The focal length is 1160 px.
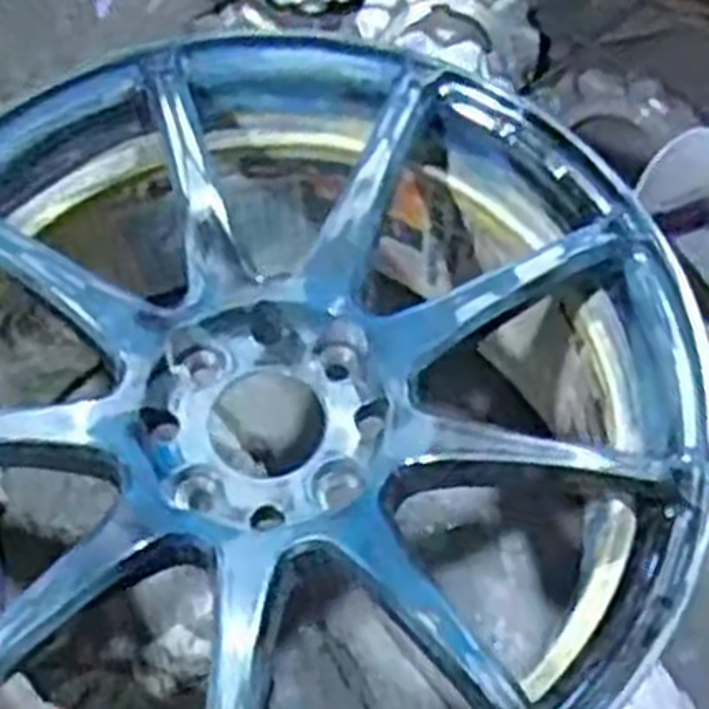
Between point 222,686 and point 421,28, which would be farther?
point 421,28

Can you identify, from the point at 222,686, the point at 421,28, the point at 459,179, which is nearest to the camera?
the point at 222,686

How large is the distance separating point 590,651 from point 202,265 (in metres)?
0.269

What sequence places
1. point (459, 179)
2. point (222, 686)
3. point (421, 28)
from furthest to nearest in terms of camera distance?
1. point (421, 28)
2. point (459, 179)
3. point (222, 686)

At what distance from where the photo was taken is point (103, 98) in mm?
646

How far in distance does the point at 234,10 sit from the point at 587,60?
0.876 feet

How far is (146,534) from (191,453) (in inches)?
2.19

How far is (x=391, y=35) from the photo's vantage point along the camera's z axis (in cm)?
86.5

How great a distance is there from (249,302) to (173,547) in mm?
131

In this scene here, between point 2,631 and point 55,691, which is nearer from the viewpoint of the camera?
point 2,631

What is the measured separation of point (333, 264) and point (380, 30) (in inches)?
13.03

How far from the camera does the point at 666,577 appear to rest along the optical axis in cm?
52.0

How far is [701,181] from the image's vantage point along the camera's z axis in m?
0.792

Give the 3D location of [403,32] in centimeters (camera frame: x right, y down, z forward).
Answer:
(3.6, -23.4, 86.5)

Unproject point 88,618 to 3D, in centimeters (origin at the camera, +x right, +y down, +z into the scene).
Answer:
(-16.2, 16.2, 71.3)

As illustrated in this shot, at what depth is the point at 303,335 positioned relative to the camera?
602 mm

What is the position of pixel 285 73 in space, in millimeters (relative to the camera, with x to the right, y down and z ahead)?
(-37, -151, 644)

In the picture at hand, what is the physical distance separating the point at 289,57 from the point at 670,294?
0.787 feet

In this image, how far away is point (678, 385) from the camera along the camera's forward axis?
0.565m

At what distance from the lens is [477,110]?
62.8 cm

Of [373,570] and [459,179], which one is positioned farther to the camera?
[459,179]

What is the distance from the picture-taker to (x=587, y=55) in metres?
0.862

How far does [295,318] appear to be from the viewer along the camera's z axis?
1.972 feet
